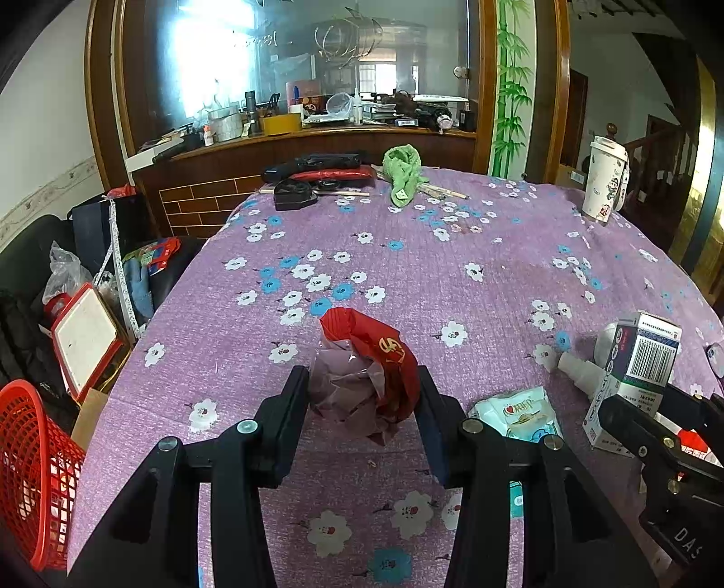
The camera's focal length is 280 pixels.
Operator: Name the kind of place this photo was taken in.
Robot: A cluttered room indoors
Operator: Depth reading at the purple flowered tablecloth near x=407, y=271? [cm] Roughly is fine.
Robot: 27 centimeters.
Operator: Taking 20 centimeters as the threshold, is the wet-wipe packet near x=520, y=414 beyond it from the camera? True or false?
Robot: False.
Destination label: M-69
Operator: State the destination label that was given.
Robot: M-69
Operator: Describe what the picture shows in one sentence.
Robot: Black robotic grippers reach over a table with a purple flowered cloth, where a crumpled red and silvery wrapper, a box, a packet and a patterned cup sit in front of a mirror and a cluttered shelf.
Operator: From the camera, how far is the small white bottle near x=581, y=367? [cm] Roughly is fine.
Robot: 15 centimeters.
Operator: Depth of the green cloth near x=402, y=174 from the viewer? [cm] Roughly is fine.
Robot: 43 centimeters.
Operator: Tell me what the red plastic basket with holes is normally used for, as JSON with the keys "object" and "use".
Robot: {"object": "red plastic basket", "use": "holding or carrying things"}
